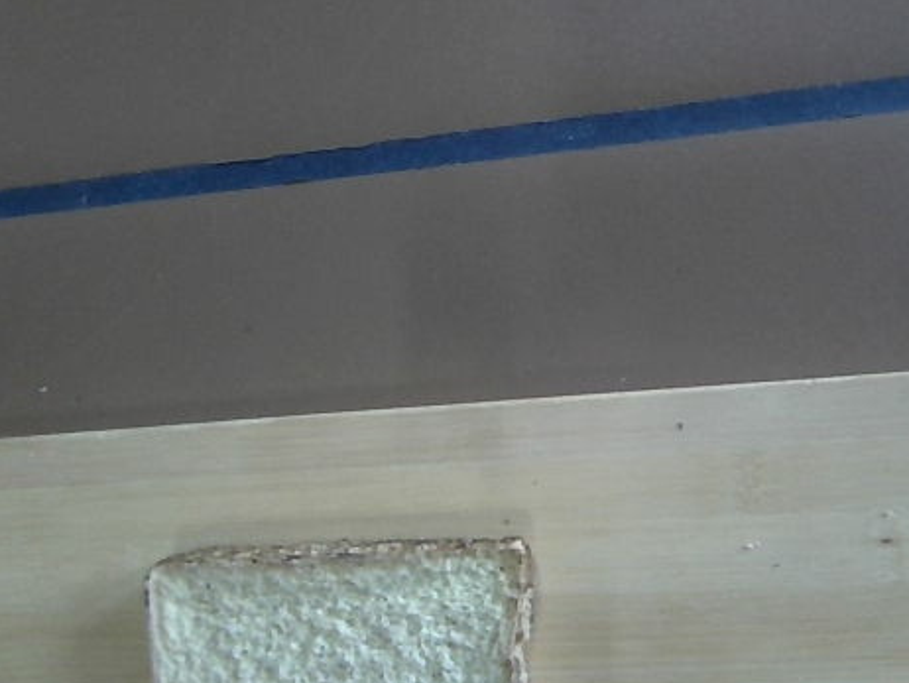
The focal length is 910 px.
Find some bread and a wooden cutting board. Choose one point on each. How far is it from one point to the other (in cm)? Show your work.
Bread: pixel (339, 664), depth ≈ 25.6 cm
Wooden cutting board: pixel (778, 571), depth ≈ 24.7 cm
Difference across the image ≈ 12.5 cm
Depth difference = 25.6 − 24.7 = 0.9 cm
Total distance = √(difference across the image² + depth difference²) = √(12.5² + 0.9²) = 12.5 cm
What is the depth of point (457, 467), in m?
0.264
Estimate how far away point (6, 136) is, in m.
0.311
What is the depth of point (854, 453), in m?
0.246
